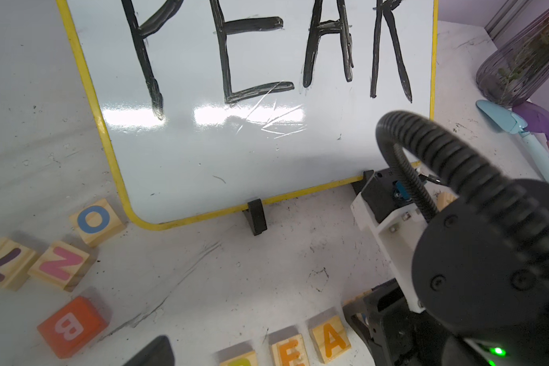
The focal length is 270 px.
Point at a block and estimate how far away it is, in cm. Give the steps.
Pixel: (76, 323)
Edge pixels: (59, 309), (85, 344)
Span in pixels = sqrt((85 - 59)**2 + (344 - 309)**2) = 44 px
Physical span ~ 3.2 cm
Depth = focal length * physical span / span in pixels = 270 * 3.2 / 44 = 19.6 cm
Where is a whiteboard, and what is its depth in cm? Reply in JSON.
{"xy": [204, 148], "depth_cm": 24.3}
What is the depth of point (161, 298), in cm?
23.9
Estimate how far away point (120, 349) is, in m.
0.22
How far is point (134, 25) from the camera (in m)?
0.20
